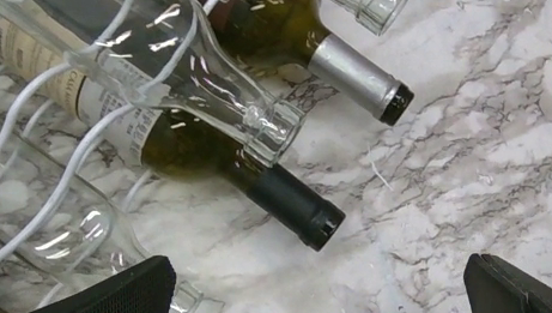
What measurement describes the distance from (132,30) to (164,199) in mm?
122

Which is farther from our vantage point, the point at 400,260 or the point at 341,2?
the point at 400,260

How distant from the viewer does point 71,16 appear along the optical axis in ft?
0.967

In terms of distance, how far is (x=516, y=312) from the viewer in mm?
104

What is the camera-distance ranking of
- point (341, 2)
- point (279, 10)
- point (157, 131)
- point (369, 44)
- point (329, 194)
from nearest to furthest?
point (341, 2)
point (157, 131)
point (279, 10)
point (329, 194)
point (369, 44)

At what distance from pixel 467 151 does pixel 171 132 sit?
8.38 inches

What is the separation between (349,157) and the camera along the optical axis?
37.2 cm

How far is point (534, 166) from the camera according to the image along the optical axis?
372 mm

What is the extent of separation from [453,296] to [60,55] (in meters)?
0.284

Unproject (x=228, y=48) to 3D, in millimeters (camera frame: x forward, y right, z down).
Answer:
(342, -29, -68)

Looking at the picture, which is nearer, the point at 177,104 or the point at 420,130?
the point at 177,104

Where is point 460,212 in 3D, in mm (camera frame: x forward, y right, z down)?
(361, 134, 40)

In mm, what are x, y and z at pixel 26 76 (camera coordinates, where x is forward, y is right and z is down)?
(324, -142, -45)

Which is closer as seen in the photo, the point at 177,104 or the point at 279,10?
the point at 177,104

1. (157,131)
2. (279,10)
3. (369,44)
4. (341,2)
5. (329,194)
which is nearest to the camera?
(341,2)

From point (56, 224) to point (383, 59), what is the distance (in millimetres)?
253

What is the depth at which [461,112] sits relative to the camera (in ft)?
1.260

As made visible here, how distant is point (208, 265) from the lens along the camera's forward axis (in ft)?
1.143

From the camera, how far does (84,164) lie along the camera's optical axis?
1.204 ft

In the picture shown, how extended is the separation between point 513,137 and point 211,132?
0.748 ft

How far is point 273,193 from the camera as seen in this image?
1.016ft

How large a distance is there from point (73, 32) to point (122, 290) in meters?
0.212

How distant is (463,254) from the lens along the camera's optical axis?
352 mm
